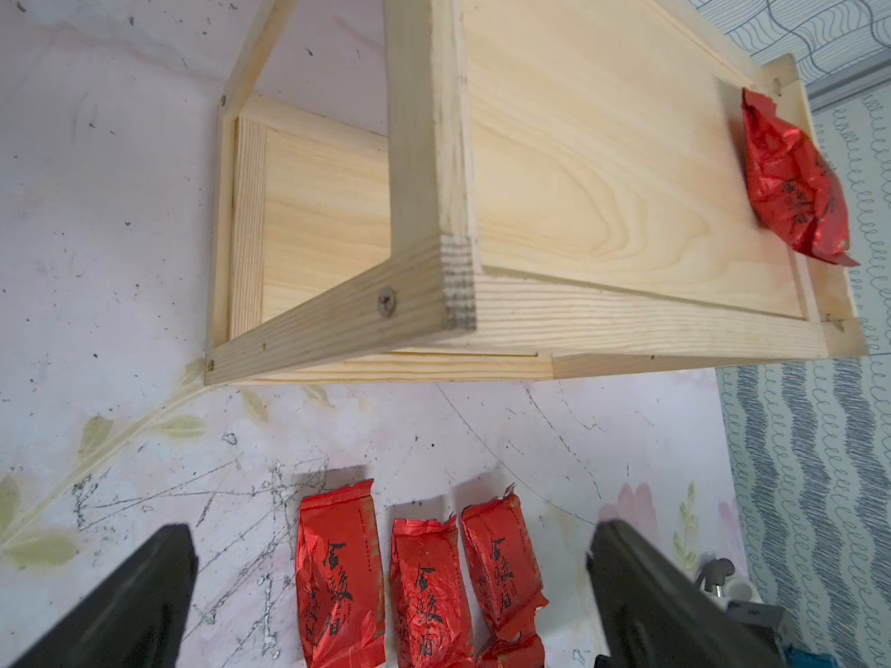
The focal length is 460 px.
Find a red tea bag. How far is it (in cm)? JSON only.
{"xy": [340, 564], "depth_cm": 28.0}
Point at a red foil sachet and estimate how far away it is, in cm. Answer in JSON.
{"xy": [795, 190], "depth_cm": 23.5}
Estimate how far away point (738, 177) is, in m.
0.250
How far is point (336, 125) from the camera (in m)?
0.338
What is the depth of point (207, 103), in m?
0.313
